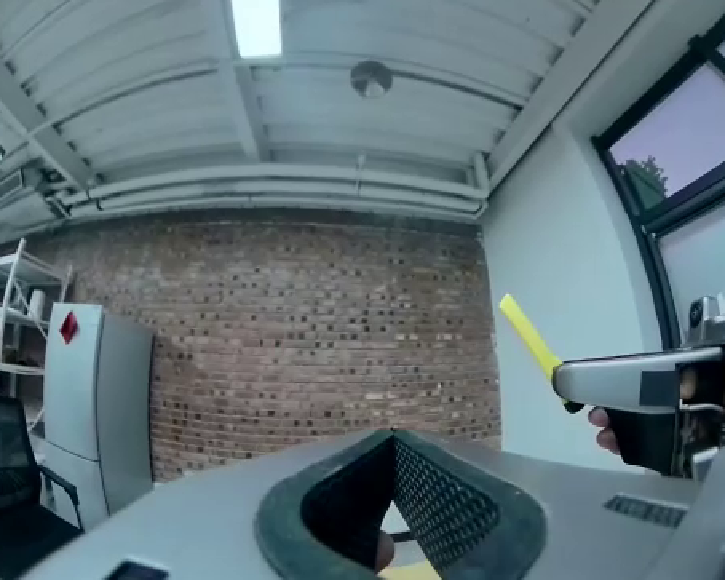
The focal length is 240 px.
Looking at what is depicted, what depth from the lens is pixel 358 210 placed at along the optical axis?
6.317 ft

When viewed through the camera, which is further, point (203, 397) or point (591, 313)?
point (203, 397)

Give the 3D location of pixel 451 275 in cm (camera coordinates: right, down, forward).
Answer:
(70.0, -12.2, 183.2)

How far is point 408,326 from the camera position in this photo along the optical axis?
5.468ft

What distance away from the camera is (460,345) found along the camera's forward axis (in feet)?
5.436

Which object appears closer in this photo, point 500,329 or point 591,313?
point 591,313

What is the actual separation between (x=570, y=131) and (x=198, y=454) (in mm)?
3087

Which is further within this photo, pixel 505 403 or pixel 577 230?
pixel 505 403

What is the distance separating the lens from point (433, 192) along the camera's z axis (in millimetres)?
1665

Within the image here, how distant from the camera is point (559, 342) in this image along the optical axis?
3.547 ft

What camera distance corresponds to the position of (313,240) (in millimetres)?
1805

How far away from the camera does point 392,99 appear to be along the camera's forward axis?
1331 mm

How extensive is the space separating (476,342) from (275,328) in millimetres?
1464

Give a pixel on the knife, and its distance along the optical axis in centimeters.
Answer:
[529,334], 15.4 centimeters

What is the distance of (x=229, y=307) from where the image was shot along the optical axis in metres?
1.584

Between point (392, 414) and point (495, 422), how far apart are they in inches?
32.49

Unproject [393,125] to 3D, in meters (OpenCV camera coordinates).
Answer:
(0.193, -1.153, 1.515)

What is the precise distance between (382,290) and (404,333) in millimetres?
351
